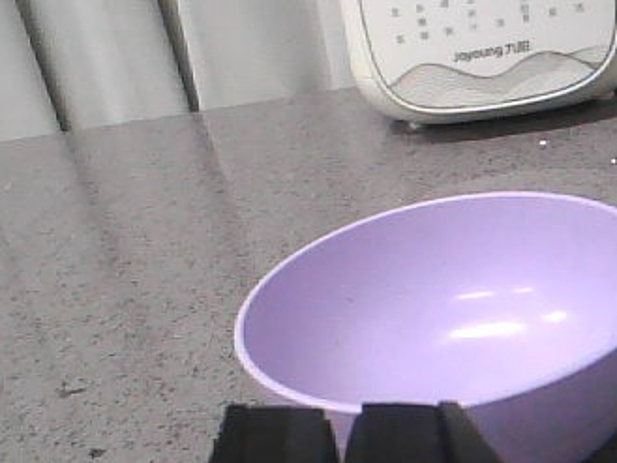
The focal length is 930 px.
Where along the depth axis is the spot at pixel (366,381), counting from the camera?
Approximately 32.0 cm.

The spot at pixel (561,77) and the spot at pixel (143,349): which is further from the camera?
The spot at pixel (561,77) is deeper.

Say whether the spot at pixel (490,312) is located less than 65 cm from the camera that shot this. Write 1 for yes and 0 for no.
1

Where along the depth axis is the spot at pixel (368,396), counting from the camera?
Its depth is about 31.4 cm.

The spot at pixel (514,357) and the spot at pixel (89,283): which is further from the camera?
The spot at pixel (89,283), by depth.

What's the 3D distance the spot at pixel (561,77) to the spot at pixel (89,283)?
About 29.2 cm apart.

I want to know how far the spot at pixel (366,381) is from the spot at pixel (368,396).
My estimate is 0.7 cm.

